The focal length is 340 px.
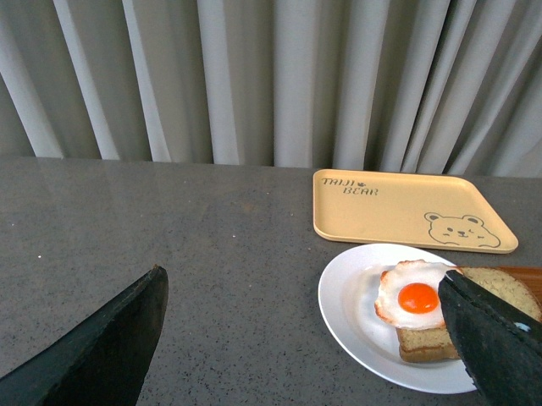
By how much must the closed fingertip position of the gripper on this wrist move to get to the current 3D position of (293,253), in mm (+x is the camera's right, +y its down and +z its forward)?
(23, 44, 385)

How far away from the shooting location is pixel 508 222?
1.821ft

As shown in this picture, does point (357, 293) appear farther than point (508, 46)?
No

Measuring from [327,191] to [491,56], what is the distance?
0.349 meters

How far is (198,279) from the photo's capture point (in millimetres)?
440

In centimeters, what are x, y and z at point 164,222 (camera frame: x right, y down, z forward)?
(-17.3, 2.4, 54.9)

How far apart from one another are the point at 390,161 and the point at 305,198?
0.223m

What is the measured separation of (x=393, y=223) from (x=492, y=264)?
0.147 metres

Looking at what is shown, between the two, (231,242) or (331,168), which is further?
(331,168)

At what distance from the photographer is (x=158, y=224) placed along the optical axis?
1.786 feet

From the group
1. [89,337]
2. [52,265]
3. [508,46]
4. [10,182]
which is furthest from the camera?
[10,182]

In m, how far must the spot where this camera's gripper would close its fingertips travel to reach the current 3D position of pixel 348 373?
0.277

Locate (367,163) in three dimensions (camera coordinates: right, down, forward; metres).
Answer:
(0.211, -0.098, 0.743)

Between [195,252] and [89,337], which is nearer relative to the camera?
[89,337]

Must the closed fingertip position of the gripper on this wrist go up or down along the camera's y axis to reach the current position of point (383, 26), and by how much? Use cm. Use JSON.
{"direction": "up", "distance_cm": 31.6}

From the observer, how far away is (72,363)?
0.063 meters

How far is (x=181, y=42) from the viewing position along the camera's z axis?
1.985ft

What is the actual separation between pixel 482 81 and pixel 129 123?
27.01 inches

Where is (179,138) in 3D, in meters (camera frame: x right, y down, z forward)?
(-0.186, -0.143, 0.692)

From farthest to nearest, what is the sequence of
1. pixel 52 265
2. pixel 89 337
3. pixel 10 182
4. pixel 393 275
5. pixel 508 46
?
pixel 10 182, pixel 508 46, pixel 52 265, pixel 393 275, pixel 89 337

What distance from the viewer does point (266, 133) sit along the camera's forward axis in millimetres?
704

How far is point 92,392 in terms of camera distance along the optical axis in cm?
6.6

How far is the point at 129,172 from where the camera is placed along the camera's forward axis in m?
0.704

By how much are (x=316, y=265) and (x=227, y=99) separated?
0.341 metres

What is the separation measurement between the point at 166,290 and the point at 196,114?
636 mm

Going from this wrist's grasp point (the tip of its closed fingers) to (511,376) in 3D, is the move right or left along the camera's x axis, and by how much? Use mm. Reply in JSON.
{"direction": "right", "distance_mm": 44}

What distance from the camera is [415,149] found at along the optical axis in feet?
2.216
